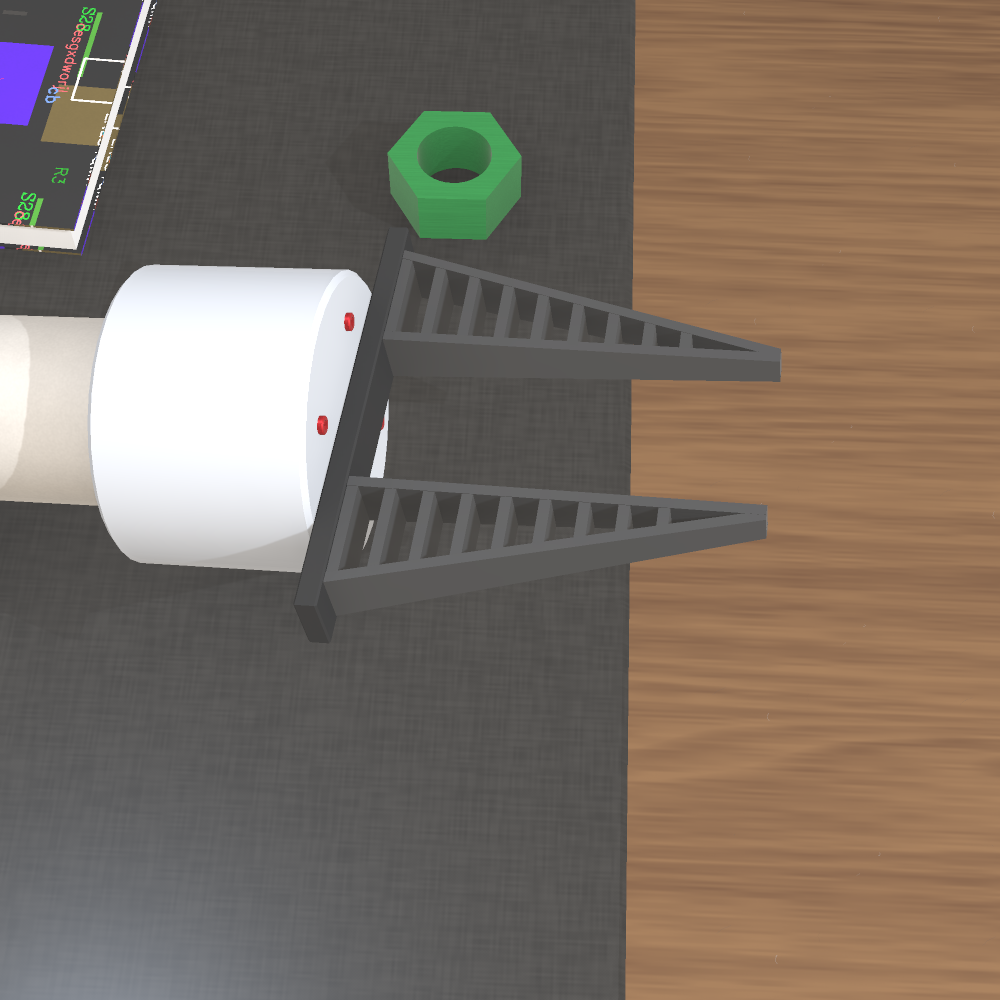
Query: Could you estimate how far the nut seen at (x=448, y=150) is from the camera?
[A] 629 mm
[B] 296 mm
Result: A
Query: please estimate depth for point (x=319, y=443)
[A] 466 mm
[B] 295 mm
[C] 119 mm
[D] 187 mm
Result: A
Query: I need the depth offset of point (x=527, y=701) relative to point (x=183, y=421), please.
[A] 71 mm
[B] 128 mm
Result: A
Query: Which has the larger distance to the camera, point (x=885, y=171) or point (x=239, y=392)?
[A] point (x=885, y=171)
[B] point (x=239, y=392)
Result: A
Query: Give me the range from the camera to point (x=3, y=191).
[A] 1187 mm
[B] 614 mm
Result: B
Query: Measure the straight-line distance from the nut seen at (x=448, y=150) to point (x=183, y=421).
[A] 206 mm
[B] 133 mm
[C] 318 mm
[D] 492 mm
Result: A
Query: Would point (x=112, y=443) be more than 770 mm from the camera in this shot?
[A] No
[B] Yes
Result: A
